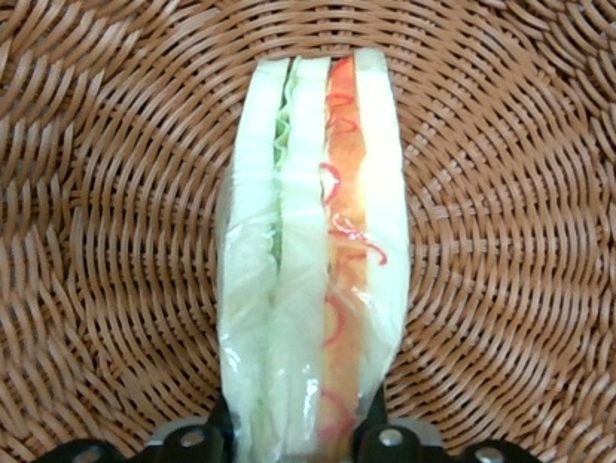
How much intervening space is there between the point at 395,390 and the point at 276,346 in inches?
4.47

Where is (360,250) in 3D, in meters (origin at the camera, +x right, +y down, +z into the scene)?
(0.014, 0.005, 0.150)

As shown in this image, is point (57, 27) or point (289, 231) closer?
point (289, 231)

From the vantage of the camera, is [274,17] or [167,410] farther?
[167,410]

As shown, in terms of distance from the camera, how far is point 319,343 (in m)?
0.139

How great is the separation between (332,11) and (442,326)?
0.432 feet

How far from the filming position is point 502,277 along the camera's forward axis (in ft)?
0.740

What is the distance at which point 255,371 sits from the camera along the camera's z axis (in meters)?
0.136

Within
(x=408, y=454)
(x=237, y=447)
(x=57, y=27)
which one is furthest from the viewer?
(x=57, y=27)

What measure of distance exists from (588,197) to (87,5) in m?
0.200

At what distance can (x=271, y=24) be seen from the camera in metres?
0.221

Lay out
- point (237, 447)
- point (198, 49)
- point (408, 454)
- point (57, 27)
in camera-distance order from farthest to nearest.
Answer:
point (198, 49) → point (57, 27) → point (237, 447) → point (408, 454)

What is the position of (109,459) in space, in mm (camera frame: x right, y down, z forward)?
(-38, 44, 117)

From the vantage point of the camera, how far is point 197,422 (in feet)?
0.438

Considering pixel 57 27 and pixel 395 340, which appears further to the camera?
pixel 57 27

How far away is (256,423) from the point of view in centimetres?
13.3

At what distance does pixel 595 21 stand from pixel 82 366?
0.763 feet

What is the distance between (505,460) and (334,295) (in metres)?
0.055

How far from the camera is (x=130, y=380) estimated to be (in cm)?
24.1

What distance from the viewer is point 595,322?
0.228m

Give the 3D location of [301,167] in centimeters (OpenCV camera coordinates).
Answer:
(-0.2, -1.8, 16.1)

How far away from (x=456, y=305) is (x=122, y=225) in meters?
0.136

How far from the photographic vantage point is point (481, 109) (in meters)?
0.218
